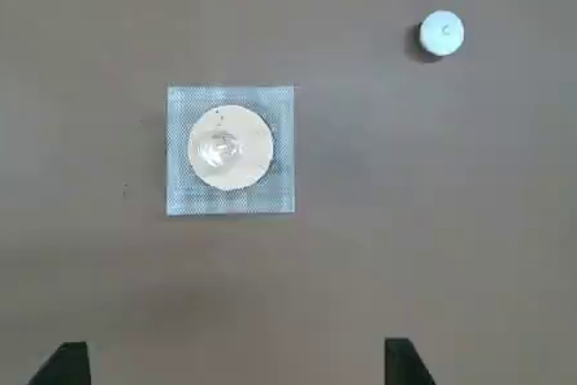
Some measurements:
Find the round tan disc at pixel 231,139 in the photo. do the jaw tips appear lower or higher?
Lower
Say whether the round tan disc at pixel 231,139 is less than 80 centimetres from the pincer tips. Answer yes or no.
Yes
